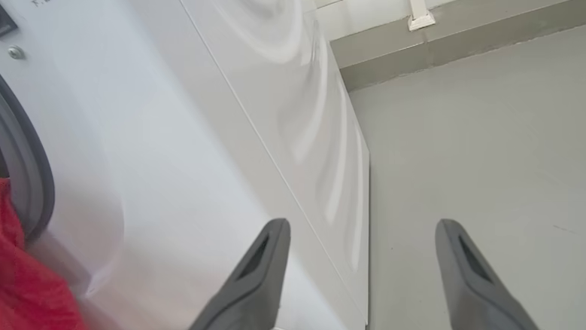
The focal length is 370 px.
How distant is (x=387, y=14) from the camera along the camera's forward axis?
1.04 metres

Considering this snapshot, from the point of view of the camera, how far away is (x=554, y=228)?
45.1cm

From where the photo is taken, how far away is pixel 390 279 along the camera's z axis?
51.5 cm

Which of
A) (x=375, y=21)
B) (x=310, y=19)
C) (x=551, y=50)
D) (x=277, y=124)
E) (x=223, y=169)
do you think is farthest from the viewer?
(x=375, y=21)

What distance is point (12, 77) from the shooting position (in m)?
0.27

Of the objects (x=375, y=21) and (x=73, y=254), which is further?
(x=375, y=21)

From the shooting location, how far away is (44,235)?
38.5 centimetres

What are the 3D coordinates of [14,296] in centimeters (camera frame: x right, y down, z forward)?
(-23.4, 11.1, 34.1)

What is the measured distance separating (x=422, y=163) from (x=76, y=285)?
0.55 m

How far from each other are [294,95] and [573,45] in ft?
2.37

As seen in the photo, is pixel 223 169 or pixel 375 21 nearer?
pixel 223 169

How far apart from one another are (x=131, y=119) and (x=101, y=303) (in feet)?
0.84

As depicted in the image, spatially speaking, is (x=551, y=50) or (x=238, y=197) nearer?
(x=238, y=197)

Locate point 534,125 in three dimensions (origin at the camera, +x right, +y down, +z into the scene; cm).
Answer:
(43.4, -7.2, 61.0)

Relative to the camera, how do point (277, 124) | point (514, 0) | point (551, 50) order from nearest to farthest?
1. point (277, 124)
2. point (551, 50)
3. point (514, 0)

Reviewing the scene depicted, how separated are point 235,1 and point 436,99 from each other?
2.008 ft

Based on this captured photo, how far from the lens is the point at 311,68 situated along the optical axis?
0.49 m

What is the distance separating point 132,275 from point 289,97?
0.746 feet

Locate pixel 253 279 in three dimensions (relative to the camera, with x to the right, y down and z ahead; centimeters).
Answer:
(-0.8, 2.5, 8.3)

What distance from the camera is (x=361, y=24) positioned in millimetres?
1054

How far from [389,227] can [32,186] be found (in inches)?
18.00

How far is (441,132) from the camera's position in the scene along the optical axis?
0.71 m

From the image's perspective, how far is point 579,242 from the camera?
0.42 m
